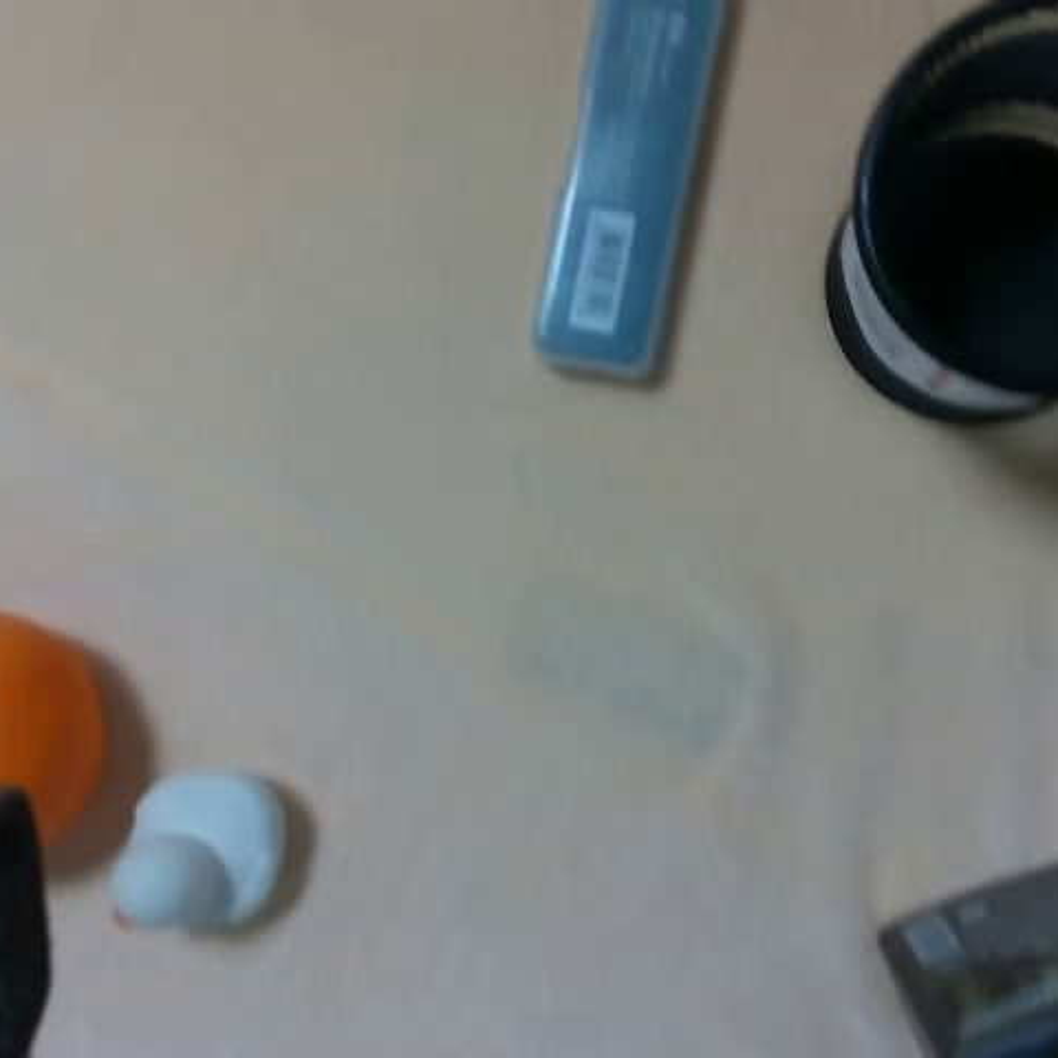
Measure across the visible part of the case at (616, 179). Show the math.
Real span ≈ 3.4 cm
Edge pixels: (570, 171), (691, 194)
Apparent span = sqrt((691 - 570)^2 + (194 - 171)^2) = 123 px
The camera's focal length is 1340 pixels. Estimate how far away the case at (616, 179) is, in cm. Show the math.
Depth = focal length * real span / apparent span = 1340 * 3.4 / 123 = 37.0 cm
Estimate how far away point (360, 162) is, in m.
0.393
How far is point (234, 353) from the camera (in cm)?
39.8
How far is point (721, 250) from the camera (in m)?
0.380
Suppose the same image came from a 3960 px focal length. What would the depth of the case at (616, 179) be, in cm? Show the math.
Depth = focal length * real span / apparent span = 3960 * 3.4 / 123 = 109.5 cm
